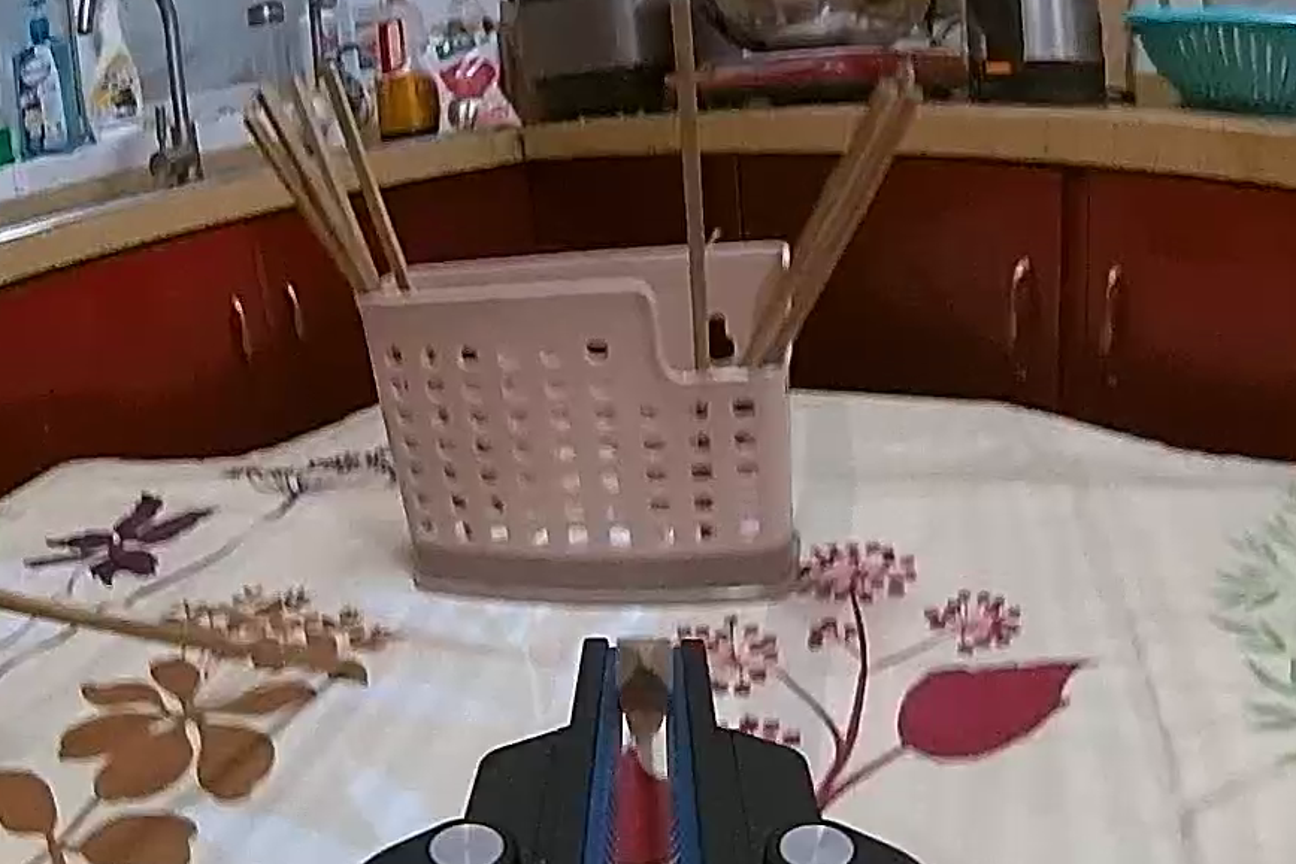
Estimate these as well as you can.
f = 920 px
Question: Stitching this image onto the left end of a panorama, would the teal colander sit nearer the stitch line than the far edge?
Answer: Yes

Question: For someone standing in front of the camera and facing it, is the teal colander to their left or right?
Answer: Left

